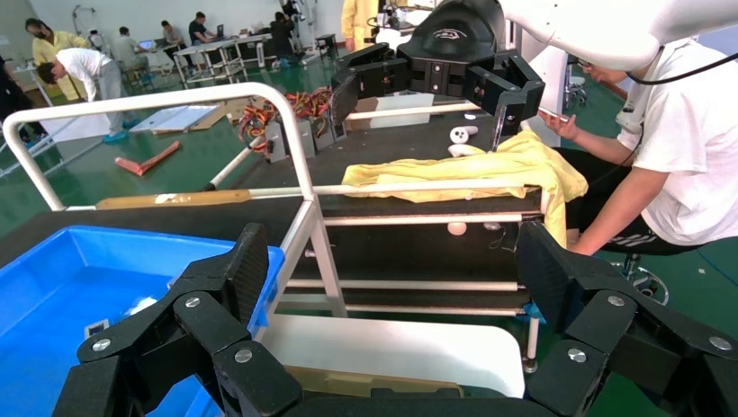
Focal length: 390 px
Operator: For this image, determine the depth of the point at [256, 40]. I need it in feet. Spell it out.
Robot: Eighteen feet.
